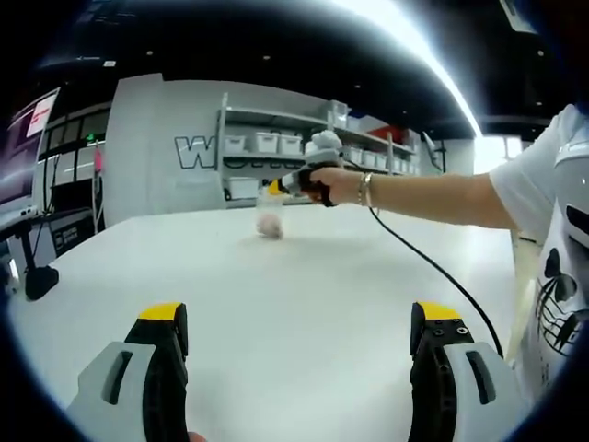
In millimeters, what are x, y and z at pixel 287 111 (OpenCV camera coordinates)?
(-222, -2201, 3467)

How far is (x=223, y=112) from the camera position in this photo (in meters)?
2.26

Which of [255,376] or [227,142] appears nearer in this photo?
[255,376]

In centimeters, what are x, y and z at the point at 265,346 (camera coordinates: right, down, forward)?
(-2.8, 10.6, 14.0)

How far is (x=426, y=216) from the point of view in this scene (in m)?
0.27

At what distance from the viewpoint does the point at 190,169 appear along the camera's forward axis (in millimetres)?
2834

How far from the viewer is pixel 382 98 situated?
355.1 centimetres

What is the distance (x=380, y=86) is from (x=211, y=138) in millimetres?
3546

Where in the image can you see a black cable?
(444,273)

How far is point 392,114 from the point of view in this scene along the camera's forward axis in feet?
13.83

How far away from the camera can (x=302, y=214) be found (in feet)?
3.08

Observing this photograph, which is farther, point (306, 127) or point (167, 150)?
point (306, 127)

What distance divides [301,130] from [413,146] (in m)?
3.67

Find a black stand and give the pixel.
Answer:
(37,281)

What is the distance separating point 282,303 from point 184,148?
11.157 ft

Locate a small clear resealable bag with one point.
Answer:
[270,217]

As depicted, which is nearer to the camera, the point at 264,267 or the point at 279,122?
the point at 264,267

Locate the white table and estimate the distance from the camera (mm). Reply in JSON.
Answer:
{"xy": [304, 276], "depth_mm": 283}

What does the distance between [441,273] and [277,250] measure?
321 millimetres

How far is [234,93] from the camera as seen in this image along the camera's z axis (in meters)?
2.90

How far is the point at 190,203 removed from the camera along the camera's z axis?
1.34 metres
